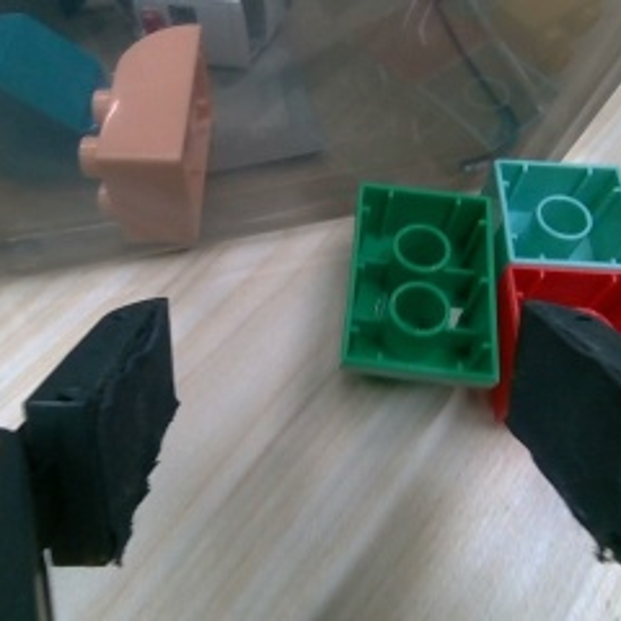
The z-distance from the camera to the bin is 13cm.
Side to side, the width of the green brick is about 3cm.
